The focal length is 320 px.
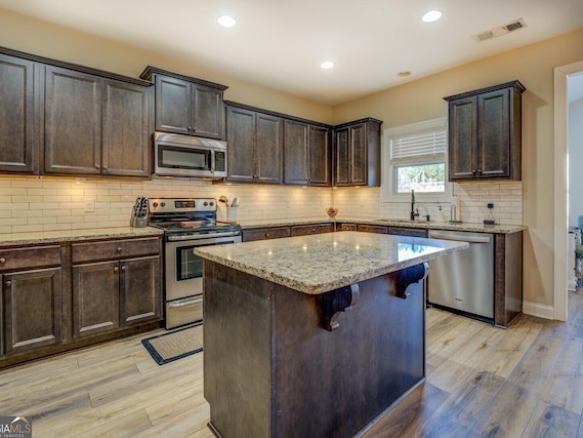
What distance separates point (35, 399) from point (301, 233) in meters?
3.10

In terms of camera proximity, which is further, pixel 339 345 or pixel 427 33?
pixel 427 33

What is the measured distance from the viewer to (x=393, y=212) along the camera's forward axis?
4769 mm

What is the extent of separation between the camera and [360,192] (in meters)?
5.22

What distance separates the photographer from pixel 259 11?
9.17 feet

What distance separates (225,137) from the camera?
13.0 ft

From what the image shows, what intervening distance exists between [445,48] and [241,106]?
243 centimetres

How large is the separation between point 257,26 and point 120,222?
95.5 inches

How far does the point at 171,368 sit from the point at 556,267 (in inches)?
149

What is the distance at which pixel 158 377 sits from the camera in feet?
7.53

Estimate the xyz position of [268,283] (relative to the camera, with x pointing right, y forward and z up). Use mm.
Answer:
(-92, 1304, -264)

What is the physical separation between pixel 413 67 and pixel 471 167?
147cm

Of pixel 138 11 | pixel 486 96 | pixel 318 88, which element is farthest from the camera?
pixel 318 88

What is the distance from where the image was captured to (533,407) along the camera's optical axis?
192 centimetres

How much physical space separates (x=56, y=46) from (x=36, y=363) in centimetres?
283

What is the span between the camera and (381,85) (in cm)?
463

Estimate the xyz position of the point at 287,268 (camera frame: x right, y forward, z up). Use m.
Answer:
(-0.02, 1.29, -0.20)

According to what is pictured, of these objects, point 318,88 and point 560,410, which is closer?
point 560,410

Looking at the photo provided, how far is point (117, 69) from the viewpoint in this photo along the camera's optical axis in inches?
133

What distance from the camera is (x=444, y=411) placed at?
6.20 ft

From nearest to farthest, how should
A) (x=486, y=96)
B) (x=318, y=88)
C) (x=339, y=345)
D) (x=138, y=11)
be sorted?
(x=339, y=345), (x=138, y=11), (x=486, y=96), (x=318, y=88)

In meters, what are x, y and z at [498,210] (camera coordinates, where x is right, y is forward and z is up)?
(2.39, 3.67, 0.09)

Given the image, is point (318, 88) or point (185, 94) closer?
point (185, 94)
